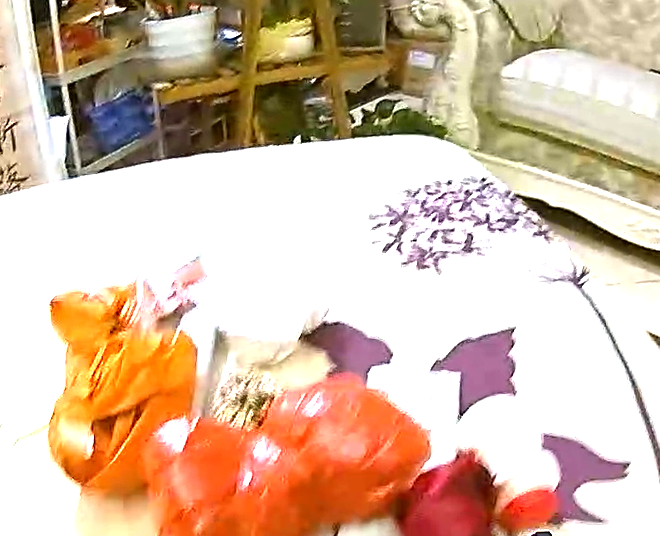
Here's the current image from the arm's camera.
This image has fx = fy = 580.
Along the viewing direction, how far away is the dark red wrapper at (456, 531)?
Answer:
12.6 centimeters
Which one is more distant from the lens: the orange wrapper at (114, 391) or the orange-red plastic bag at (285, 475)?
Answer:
The orange wrapper
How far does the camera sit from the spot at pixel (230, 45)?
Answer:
120.2 centimeters
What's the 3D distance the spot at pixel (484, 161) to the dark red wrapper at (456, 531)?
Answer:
159.7 centimeters
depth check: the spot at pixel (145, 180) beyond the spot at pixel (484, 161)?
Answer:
Nope
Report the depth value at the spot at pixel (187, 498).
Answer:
12.8 centimeters
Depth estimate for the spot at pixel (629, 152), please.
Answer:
134.2 centimeters
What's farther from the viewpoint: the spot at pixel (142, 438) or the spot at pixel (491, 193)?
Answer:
The spot at pixel (491, 193)
